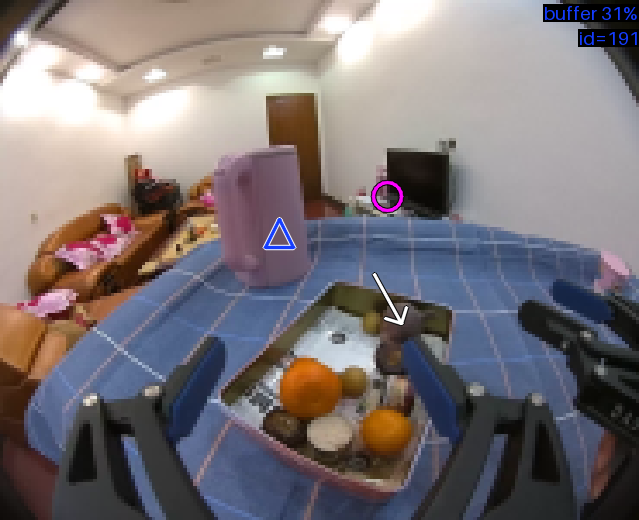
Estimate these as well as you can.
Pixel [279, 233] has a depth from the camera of 36.5 centimeters.
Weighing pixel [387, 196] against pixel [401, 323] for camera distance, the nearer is pixel [401, 323].
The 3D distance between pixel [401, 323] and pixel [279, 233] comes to 22.3 centimeters.
